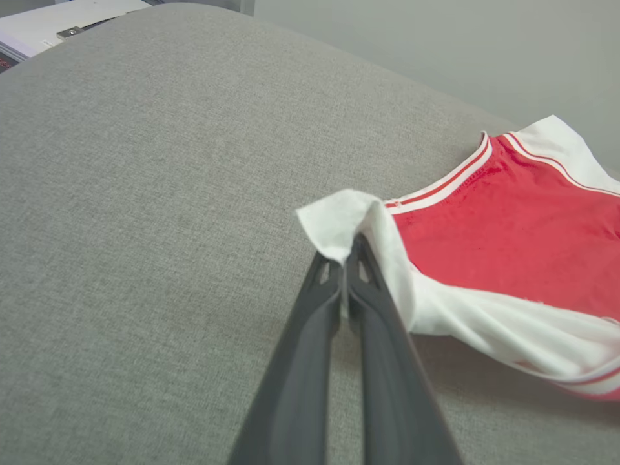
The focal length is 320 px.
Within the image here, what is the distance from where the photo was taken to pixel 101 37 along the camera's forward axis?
11.97 inches

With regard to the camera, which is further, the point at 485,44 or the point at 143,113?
the point at 485,44

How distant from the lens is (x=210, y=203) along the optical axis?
0.206m

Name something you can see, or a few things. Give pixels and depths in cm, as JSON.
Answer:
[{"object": "garment", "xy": [539, 225], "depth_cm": 25.7}]

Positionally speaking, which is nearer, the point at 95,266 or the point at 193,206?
the point at 95,266

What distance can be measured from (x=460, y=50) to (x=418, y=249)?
20.33 inches

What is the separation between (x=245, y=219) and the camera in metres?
0.205

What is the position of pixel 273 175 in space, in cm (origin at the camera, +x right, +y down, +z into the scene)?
(-2.6, -4.2, 23.0)

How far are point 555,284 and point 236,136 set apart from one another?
0.880 feet

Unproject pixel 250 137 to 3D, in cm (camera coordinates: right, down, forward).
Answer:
(-4.6, -7.4, 24.7)

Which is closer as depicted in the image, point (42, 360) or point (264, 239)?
point (42, 360)

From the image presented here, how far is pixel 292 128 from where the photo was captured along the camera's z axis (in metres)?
0.263

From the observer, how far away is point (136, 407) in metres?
0.149

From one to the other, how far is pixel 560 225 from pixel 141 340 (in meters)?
0.328

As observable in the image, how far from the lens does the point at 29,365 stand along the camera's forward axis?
0.477 feet

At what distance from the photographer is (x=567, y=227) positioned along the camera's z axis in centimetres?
26.1

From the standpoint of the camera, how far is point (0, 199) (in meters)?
0.181

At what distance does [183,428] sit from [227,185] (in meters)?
0.140
